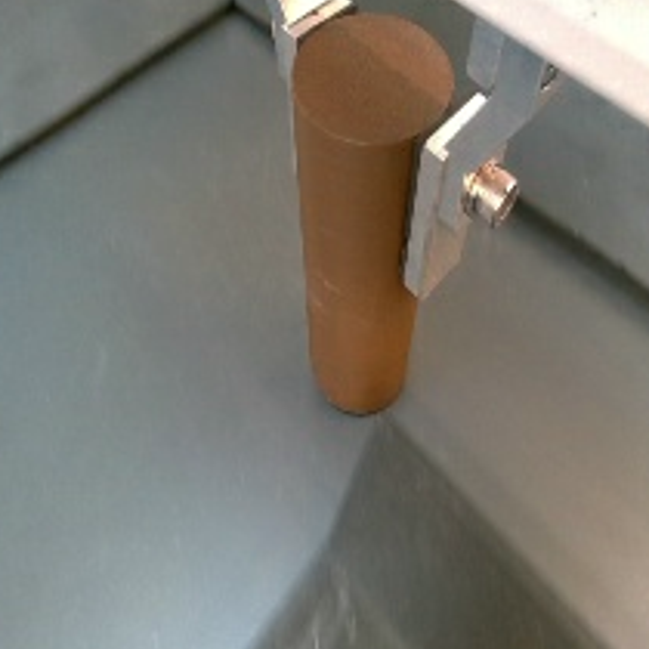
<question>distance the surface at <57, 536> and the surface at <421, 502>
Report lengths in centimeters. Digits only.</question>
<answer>13.3</answer>
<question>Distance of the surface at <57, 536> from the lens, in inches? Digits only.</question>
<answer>7.1</answer>
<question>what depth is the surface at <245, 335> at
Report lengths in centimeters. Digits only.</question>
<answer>21.5</answer>
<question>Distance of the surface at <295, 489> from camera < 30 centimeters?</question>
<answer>Yes.</answer>
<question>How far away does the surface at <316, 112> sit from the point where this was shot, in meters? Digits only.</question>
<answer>0.116</answer>
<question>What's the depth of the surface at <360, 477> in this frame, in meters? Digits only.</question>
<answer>0.154</answer>
